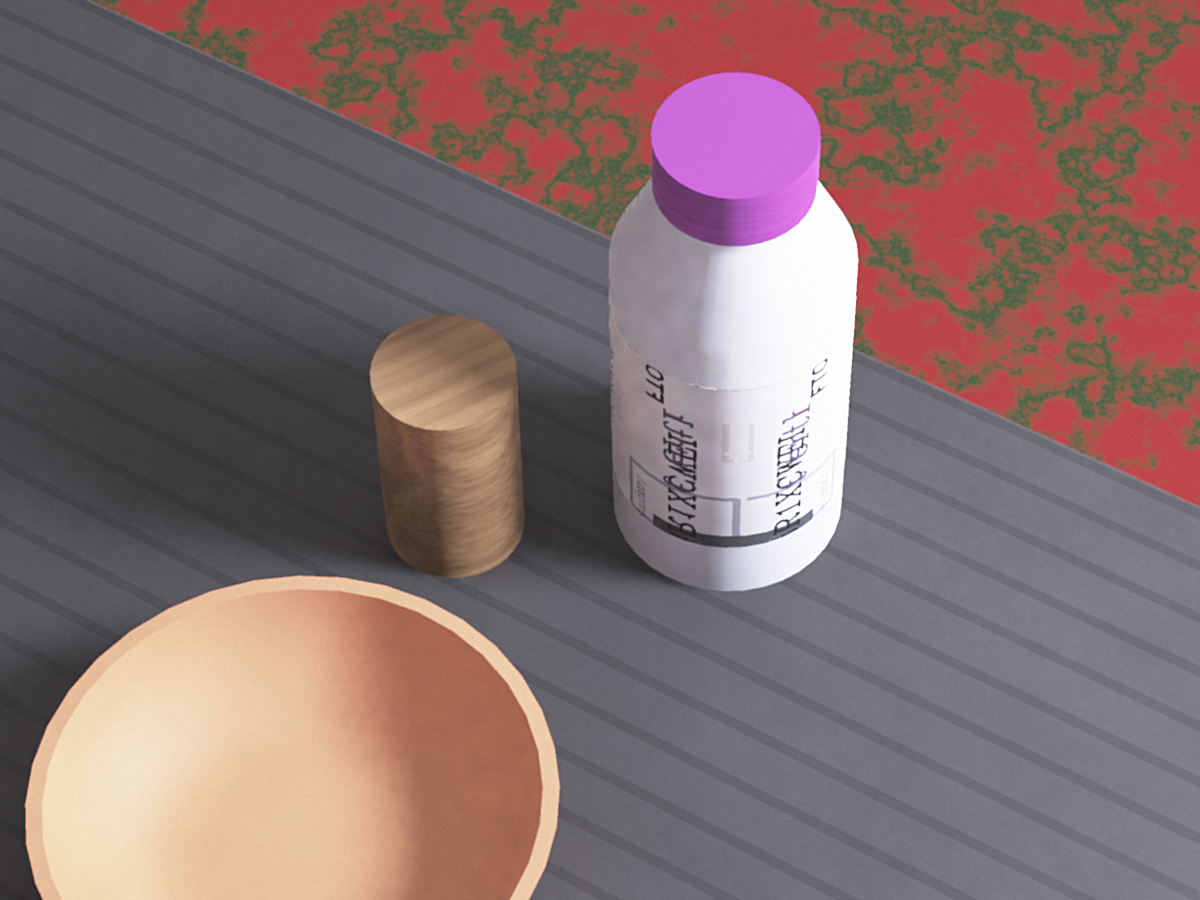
**Estimate how far from the lens the bottle is. [centimetres]**
~64.0 cm

**To pick up the bottle, how wide is it across in centimetres?**
~4.5 cm

